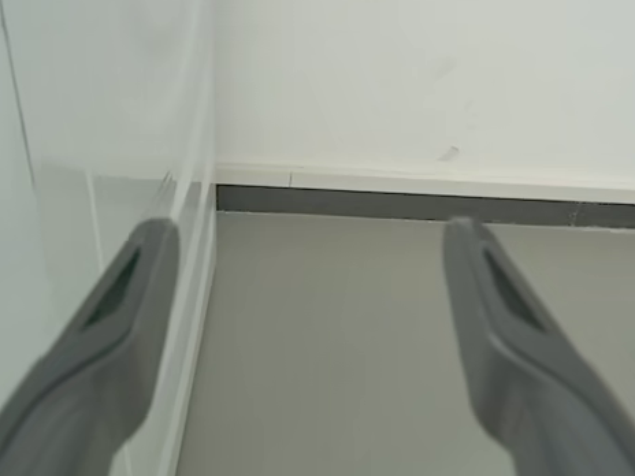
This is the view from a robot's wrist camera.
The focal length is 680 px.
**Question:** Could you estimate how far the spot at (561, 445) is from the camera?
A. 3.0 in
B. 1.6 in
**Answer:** A

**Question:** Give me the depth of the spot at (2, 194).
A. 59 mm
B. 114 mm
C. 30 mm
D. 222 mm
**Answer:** D

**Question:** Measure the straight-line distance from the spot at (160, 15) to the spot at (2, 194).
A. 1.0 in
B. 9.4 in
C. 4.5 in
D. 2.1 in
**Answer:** B

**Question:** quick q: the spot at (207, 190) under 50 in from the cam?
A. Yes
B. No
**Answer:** A

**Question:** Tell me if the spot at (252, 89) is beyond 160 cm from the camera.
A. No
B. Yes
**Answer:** A

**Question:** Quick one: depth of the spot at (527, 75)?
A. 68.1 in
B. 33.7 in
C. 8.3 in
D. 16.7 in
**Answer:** B

